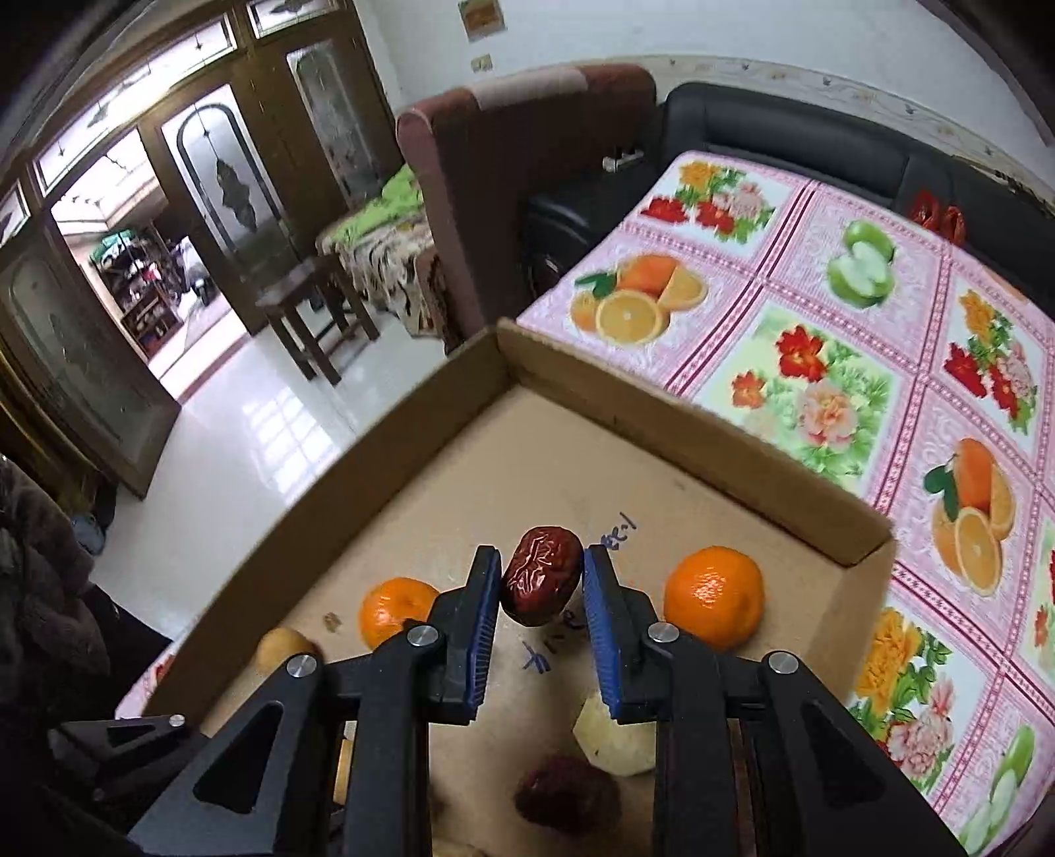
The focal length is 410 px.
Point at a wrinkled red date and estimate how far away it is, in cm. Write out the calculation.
Position in the image: (544, 572)
Opposite edges: (510, 560), (573, 591)
Apparent size = √((573 - 510)² + (591 - 560)²) = 70 px
Real size ≈ 2.1 cm
Depth = focal length × real size / apparent size = 410 × 2.1 / 70 = 12.3 cm
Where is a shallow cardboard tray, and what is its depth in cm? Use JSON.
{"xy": [521, 436], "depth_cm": 19.9}
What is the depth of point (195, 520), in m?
1.357
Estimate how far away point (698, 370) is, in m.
0.201
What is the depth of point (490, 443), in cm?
20.0
